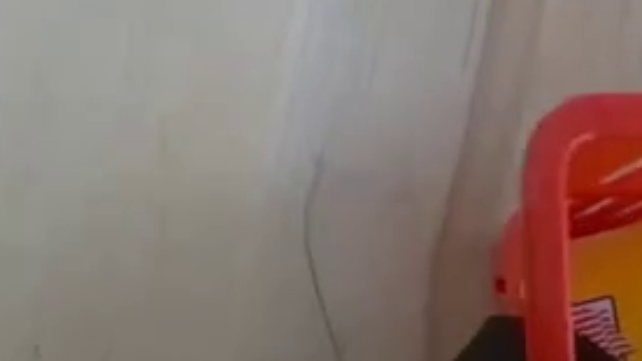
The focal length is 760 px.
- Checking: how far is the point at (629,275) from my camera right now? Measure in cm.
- ~9.9 cm
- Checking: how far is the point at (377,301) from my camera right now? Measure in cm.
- ~12.6 cm
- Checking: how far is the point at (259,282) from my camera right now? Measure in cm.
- ~12.5 cm
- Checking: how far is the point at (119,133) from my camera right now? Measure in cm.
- ~12.6 cm
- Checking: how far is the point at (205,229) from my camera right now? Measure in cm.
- ~12.5 cm
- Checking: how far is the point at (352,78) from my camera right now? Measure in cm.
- ~13.0 cm
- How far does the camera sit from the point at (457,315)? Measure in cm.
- ~12.6 cm
